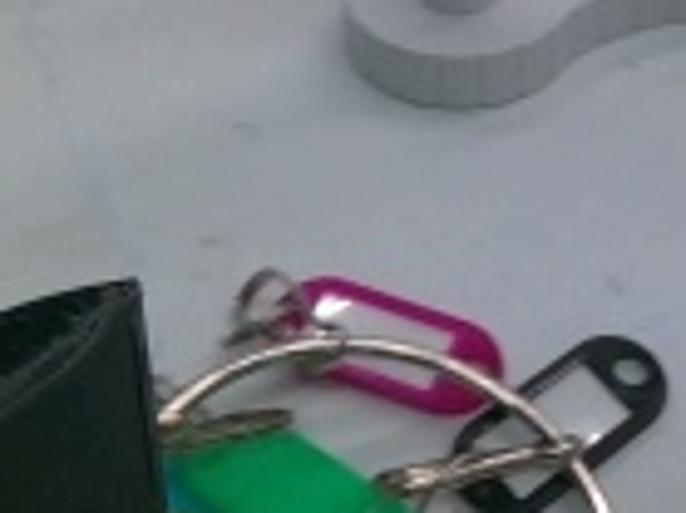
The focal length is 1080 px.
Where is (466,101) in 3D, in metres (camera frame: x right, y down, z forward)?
(0.030, -0.037, 0.258)

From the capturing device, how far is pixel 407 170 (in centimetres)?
24.8

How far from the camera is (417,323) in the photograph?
21.9 centimetres

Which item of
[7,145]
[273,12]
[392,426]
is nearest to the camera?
[392,426]

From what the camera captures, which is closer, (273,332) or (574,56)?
(273,332)

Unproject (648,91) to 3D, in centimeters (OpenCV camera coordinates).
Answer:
(7.5, -4.1, 25.7)

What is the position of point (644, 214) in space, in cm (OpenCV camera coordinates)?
(6.7, -0.9, 23.2)

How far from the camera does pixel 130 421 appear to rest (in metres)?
0.09

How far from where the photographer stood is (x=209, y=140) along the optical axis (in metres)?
0.26

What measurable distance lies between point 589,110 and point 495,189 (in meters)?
0.04

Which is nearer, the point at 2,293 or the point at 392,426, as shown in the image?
the point at 392,426

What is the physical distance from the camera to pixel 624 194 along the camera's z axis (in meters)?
0.24

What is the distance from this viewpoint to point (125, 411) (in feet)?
0.30

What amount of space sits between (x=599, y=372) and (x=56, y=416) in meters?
0.14

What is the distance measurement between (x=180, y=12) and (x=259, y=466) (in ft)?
0.46

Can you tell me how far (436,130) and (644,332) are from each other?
2.90 inches

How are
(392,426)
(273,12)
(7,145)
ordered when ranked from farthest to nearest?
(273,12) → (7,145) → (392,426)

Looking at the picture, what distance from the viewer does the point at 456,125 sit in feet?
0.84

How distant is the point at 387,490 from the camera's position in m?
0.19

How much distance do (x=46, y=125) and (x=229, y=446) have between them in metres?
0.11

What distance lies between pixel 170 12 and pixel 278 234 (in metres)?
0.08

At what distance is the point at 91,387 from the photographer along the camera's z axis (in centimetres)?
8.6
